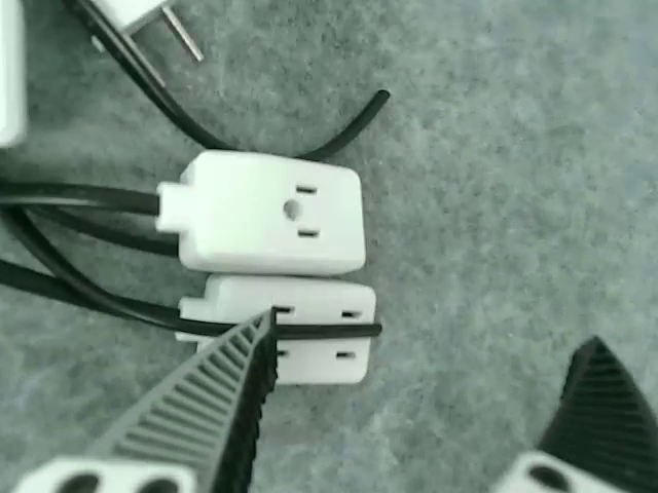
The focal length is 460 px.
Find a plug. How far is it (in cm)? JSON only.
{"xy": [250, 213], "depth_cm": 11.2}
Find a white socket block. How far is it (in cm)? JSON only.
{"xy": [12, 25], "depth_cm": 8.0}
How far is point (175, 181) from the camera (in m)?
0.126
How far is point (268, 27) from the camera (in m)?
0.136
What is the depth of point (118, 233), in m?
0.119
